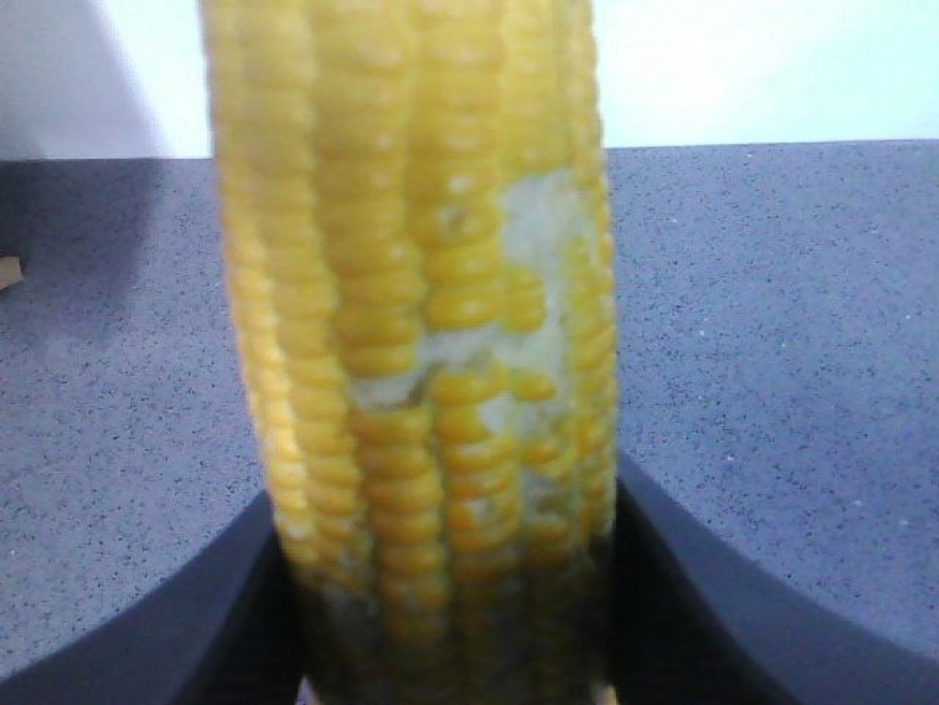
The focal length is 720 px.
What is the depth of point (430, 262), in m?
0.08
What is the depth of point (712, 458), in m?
0.41
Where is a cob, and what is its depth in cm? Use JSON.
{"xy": [408, 154], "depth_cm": 7.6}
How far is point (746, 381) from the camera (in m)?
0.42
